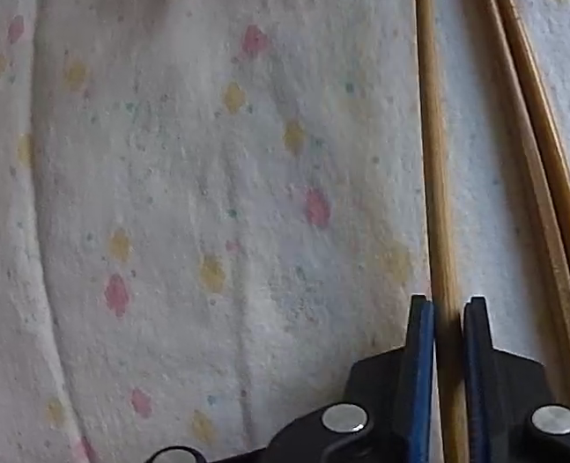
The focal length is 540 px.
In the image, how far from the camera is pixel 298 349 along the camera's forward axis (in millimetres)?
139

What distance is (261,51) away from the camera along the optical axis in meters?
0.14

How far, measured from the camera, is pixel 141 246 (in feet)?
0.48

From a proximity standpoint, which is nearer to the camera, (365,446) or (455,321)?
(365,446)

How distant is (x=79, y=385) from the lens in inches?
5.75

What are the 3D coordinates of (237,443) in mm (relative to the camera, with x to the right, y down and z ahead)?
(-16, 57, 140)

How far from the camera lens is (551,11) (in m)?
0.13

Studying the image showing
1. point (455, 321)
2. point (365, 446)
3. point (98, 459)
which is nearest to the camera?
point (365, 446)

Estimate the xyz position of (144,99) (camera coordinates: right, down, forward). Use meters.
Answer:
(-0.041, -0.035, 0.147)

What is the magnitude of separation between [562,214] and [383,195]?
4.8 centimetres

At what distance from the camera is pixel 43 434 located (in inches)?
5.80

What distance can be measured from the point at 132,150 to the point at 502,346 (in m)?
0.11

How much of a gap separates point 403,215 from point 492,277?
28mm

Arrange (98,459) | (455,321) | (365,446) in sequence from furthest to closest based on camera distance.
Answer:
(98,459) → (455,321) → (365,446)

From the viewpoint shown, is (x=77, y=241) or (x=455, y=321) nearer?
(x=455, y=321)

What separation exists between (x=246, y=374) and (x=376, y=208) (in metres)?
0.06

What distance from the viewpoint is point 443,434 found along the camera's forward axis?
0.13 metres

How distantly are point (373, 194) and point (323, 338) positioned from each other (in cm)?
3.9

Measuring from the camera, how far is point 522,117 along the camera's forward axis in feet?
0.43

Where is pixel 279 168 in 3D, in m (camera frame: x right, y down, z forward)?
(-0.002, -0.016, 0.141)

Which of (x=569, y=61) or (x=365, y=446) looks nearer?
(x=365, y=446)

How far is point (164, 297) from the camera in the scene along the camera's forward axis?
144 millimetres

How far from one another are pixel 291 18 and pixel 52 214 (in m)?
0.09
